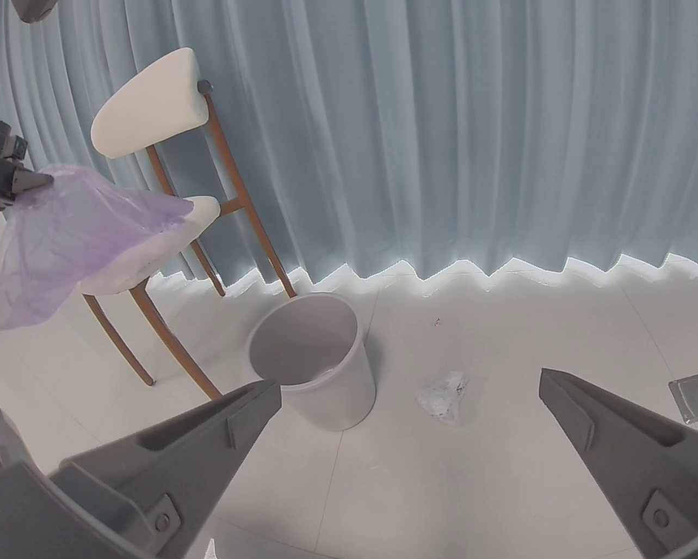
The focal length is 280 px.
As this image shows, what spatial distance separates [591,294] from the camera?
625 mm

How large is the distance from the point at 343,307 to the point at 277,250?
41.1cm

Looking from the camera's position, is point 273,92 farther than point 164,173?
No

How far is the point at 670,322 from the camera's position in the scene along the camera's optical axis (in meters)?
0.459

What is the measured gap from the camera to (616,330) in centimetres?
52.3

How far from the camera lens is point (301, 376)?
697 mm

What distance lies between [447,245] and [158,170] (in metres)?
0.952

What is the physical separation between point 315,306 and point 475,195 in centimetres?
49.0

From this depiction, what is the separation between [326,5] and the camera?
465 mm

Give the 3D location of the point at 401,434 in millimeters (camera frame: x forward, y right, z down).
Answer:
(538, 94, 317)

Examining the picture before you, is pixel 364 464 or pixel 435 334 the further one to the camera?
pixel 435 334

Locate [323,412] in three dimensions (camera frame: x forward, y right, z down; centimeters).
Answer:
(51.3, -5.4, 24.5)

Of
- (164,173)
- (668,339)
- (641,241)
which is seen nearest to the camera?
(668,339)

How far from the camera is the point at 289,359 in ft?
2.282

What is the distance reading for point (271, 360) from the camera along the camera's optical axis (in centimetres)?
66.2

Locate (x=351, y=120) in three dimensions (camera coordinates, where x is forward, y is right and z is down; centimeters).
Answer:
(65.6, -0.6, -40.2)

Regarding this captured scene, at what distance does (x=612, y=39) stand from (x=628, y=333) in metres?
0.732

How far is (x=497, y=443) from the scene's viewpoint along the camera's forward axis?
1.520 ft

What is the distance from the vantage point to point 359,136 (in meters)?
0.682

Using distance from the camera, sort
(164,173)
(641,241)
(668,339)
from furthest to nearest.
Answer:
(164,173), (641,241), (668,339)

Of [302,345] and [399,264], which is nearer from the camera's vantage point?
[302,345]

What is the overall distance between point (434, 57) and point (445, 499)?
0.904m

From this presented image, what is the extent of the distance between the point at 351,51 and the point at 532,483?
0.975 meters
